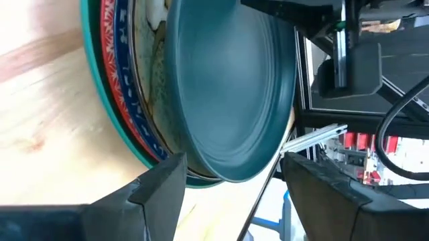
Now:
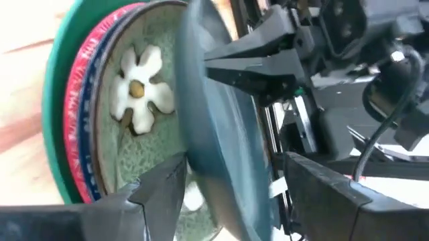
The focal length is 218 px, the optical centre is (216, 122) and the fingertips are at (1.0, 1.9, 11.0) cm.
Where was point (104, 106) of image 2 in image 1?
[141, 6]
